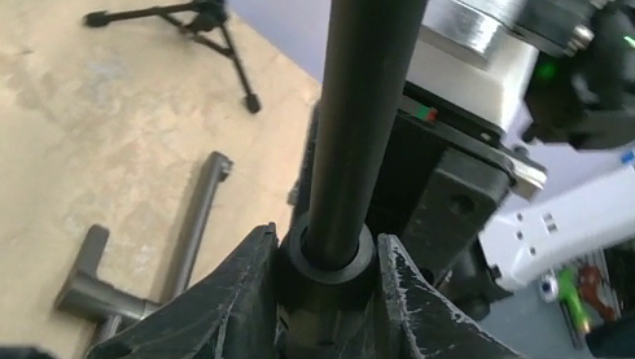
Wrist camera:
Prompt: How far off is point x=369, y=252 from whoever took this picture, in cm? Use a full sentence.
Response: In camera coordinates, point x=369, y=252 has a depth of 12.3 cm.

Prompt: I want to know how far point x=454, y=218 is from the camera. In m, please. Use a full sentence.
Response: The estimated depth of point x=454, y=218 from the camera is 0.171 m.

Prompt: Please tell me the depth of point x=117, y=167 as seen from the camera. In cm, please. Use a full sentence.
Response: Point x=117, y=167 sits 49.7 cm from the camera.

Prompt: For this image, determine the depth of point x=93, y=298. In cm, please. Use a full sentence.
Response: The camera sees point x=93, y=298 at a depth of 40.5 cm.

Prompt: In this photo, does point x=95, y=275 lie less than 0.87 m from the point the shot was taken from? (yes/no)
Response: yes

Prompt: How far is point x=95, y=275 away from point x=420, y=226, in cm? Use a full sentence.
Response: Point x=95, y=275 and point x=420, y=226 are 32.4 cm apart.

